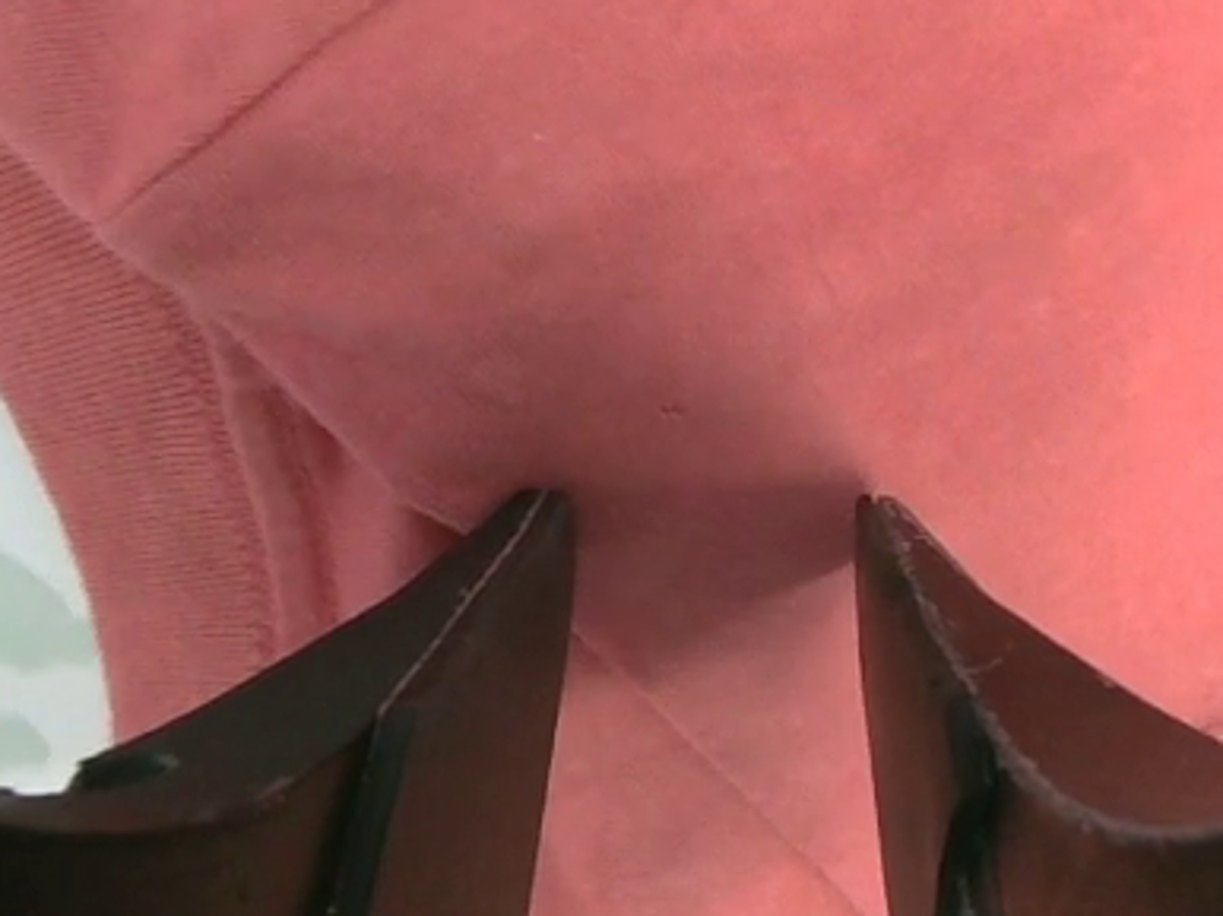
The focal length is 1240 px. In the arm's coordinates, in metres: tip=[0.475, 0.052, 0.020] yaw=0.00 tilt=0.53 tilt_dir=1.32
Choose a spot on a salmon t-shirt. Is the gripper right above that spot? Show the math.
Salmon t-shirt: pixel (1091, 49)
Where the gripper would land: (709, 513)
Offset right in the image ≈ 0.045 m
Offset up in the image ≈ 0.054 m
Image right, in the arm's axes = (cos(yaw), sin(yaw)) = (cos(0.00), sin(0.00)) = (1.000, 0.000)
Image up, in the arm's axes = (-sin(yaw), cos(yaw)) = (0.000, 1.000)
Move = offset right · image right + offset up · image up = 0.045 · (1.000, 0.000) + 0.054 · (0.000, 1.000) = (0.045, 0.054) m
Goal = tip + move = (0.475, 0.052) + (0.045, 0.054) = (0.520, 0.106) m
Length of the move = √(0.045² + 0.054²) = 0.070 m
Lined up (within 0.02 m)? 0.070 ≥ 0.02, so no
